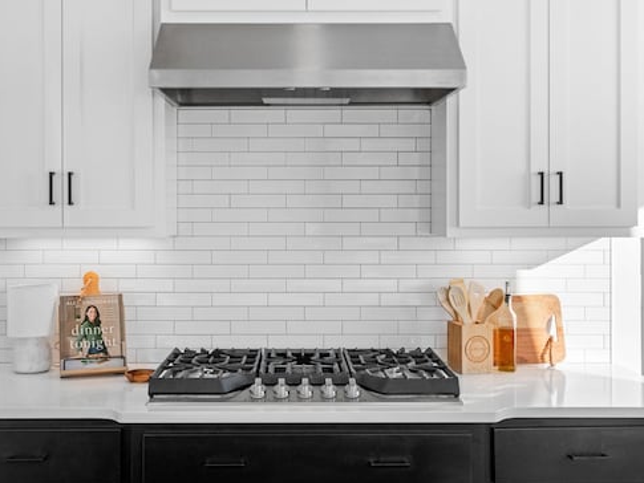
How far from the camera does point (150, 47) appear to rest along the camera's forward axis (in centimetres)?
250

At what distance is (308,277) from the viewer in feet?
9.51

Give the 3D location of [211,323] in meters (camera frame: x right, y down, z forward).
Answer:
(-0.41, 0.30, 2.89)

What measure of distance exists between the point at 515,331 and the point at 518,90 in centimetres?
86

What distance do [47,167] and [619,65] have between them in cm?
188

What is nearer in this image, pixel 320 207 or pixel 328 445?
pixel 328 445

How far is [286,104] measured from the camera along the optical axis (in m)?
2.68

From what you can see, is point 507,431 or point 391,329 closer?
point 507,431

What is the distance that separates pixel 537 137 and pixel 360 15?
0.69 meters

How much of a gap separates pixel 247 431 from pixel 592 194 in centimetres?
134

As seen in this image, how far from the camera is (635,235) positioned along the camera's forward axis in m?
2.59

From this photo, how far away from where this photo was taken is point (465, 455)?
7.20 ft

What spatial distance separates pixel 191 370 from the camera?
2.41 metres

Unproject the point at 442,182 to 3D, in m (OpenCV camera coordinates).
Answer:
(0.40, -0.20, 2.62)

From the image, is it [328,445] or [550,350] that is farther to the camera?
[550,350]

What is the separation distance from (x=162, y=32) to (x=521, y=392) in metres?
1.58

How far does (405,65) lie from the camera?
2.36 metres

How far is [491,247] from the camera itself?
114 inches

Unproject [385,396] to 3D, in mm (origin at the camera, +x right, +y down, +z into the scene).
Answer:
(185, 449, 2276)

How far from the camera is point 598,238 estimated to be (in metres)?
2.81

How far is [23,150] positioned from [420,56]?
130 centimetres
